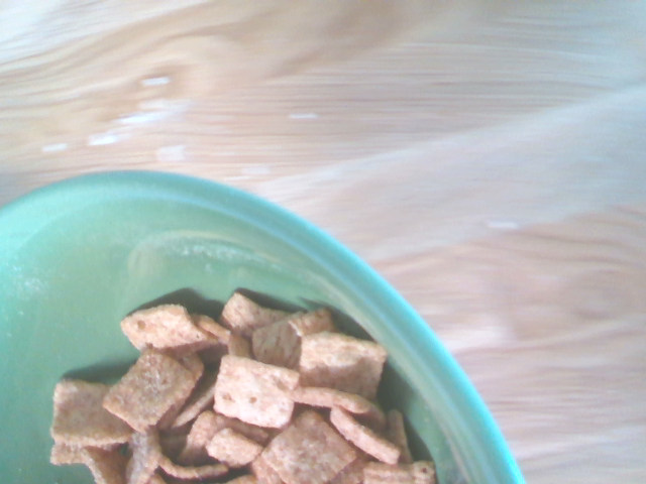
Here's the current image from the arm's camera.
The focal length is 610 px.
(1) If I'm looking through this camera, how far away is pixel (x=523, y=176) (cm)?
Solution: Pixel (x=523, y=176) has a depth from the camera of 29.0 cm.
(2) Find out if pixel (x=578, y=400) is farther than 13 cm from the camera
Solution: Yep.
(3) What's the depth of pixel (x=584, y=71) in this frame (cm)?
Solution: Measured from the camera, pixel (x=584, y=71) is 29.1 cm away.
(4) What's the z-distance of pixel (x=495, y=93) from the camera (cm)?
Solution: In this image, the depth of pixel (x=495, y=93) is roughly 29.6 cm.
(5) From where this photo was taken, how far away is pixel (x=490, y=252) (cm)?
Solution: The image puts pixel (x=490, y=252) at a depth of 28.8 cm.
